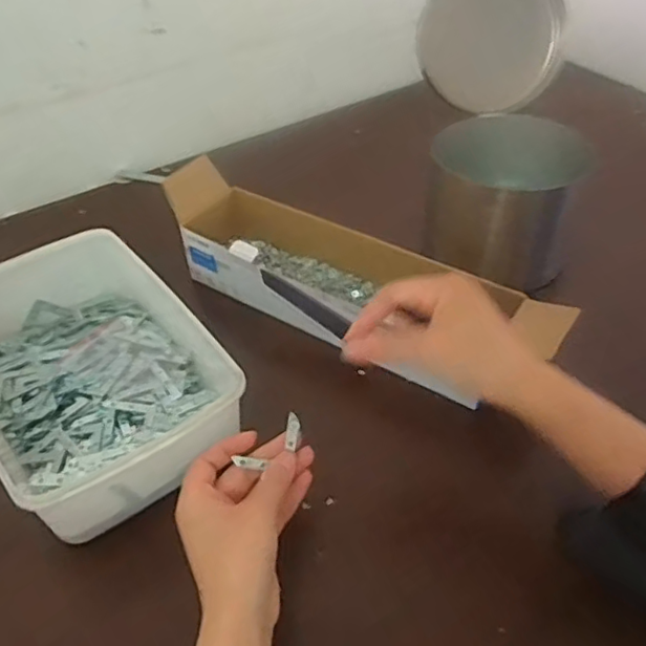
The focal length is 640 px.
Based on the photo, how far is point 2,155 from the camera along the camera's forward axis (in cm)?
78.0

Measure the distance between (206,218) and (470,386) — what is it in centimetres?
36.5

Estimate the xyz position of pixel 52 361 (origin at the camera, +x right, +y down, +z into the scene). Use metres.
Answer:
(-0.240, 0.034, 0.571)

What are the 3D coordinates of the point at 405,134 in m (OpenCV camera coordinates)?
(0.114, -0.262, 0.894)

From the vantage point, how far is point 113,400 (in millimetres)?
536

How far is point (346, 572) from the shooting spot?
0.449 m

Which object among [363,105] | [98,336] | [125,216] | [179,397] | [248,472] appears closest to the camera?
[248,472]

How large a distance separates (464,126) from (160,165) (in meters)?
0.426

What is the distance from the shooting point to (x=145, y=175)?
0.864 metres

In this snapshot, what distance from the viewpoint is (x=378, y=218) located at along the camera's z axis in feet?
3.105

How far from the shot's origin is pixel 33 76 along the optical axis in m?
0.750

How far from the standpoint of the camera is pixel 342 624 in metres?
0.424

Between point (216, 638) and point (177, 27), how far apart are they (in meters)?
0.710

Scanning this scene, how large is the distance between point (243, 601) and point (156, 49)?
67.7 cm

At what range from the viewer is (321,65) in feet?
3.088

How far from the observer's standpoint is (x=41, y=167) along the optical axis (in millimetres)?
813

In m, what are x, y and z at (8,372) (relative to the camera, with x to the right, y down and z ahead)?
(-0.276, 0.044, 0.565)

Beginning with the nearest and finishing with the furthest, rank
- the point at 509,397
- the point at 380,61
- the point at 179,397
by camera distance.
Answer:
the point at 509,397, the point at 179,397, the point at 380,61

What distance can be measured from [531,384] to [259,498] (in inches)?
7.30

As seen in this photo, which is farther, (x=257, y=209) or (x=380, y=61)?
(x=380, y=61)

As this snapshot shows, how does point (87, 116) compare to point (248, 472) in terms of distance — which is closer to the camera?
point (248, 472)

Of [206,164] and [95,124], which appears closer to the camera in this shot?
[206,164]

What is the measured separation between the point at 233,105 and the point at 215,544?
0.678m
